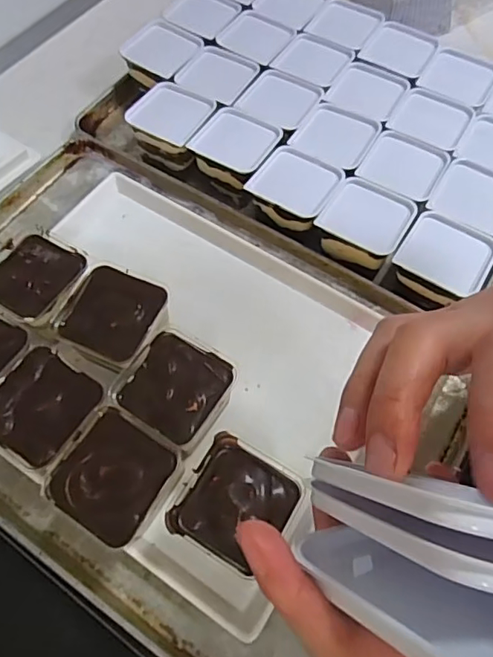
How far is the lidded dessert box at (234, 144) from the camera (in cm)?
69.7
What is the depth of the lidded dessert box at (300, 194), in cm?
66.5
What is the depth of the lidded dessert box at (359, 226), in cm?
63.9
